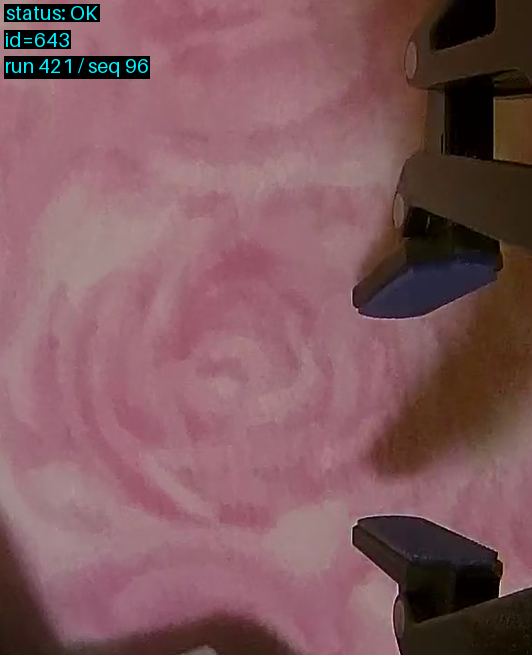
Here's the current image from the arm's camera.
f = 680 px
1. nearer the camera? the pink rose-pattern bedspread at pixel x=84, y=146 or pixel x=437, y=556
Pixel x=437, y=556 is in front.
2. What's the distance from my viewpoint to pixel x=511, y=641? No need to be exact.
It's 67 millimeters away.
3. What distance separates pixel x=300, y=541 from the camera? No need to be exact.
Approximately 189 millimeters.
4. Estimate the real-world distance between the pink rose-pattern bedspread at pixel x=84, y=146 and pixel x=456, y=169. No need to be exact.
Close to 103 millimeters.
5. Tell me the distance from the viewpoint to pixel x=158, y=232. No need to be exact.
Maybe 166 millimeters.
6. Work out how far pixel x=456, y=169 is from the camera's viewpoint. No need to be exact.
Close to 87 millimeters.
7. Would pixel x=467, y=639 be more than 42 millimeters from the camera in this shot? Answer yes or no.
yes
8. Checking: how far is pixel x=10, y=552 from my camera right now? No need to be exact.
Estimated at 192 millimeters.
